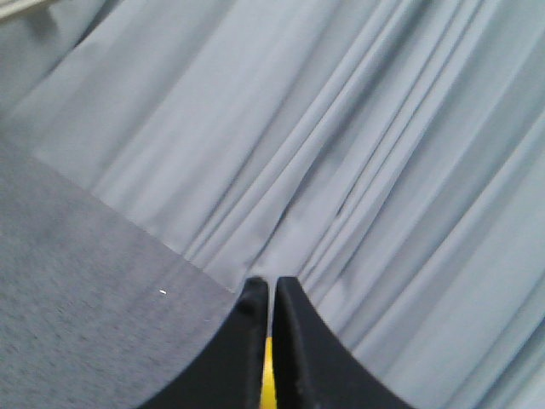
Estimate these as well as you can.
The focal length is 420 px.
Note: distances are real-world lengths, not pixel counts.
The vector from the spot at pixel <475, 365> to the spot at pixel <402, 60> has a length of 61.7 cm.
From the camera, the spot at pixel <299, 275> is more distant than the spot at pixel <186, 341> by 30.4 cm.
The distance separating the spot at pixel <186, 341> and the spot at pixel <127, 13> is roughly 51.6 cm.
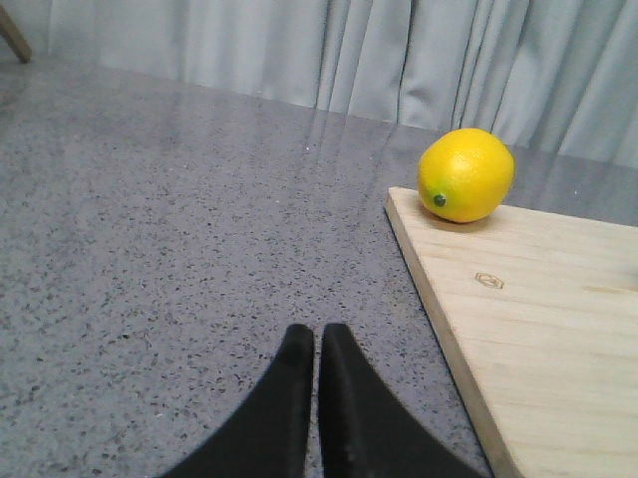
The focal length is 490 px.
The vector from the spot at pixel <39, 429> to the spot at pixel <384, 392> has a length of 14.8 cm.
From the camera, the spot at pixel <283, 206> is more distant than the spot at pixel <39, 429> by 20.9 cm.
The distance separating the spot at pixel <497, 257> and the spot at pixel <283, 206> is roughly 16.0 cm.
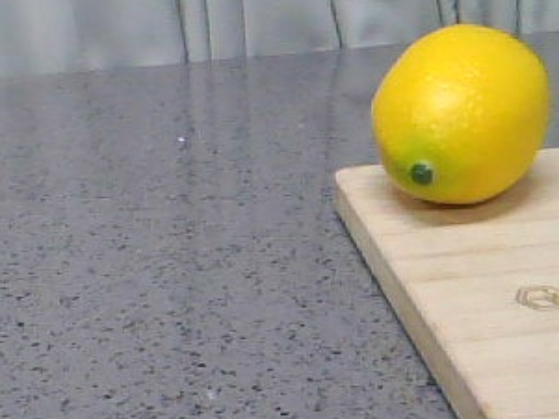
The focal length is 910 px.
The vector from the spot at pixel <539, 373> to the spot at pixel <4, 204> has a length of 29.0 cm.
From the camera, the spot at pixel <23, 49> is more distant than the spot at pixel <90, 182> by 23.5 cm.
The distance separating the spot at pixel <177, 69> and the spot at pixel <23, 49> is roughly 12.4 cm.
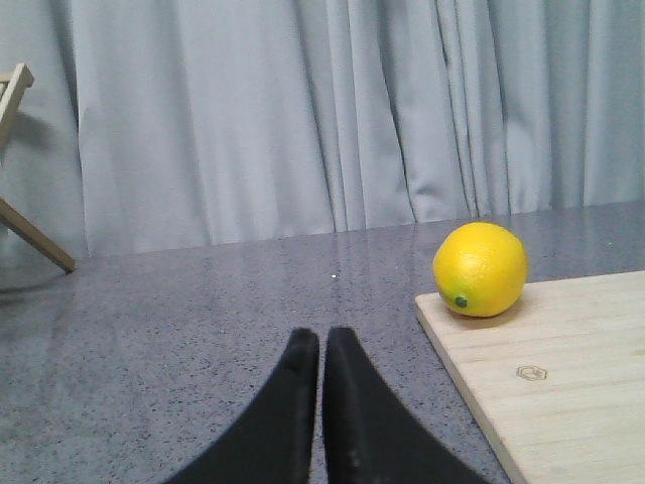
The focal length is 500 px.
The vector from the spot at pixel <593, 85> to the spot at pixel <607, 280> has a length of 40.7 cm.
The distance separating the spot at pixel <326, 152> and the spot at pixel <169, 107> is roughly 23.4 cm.
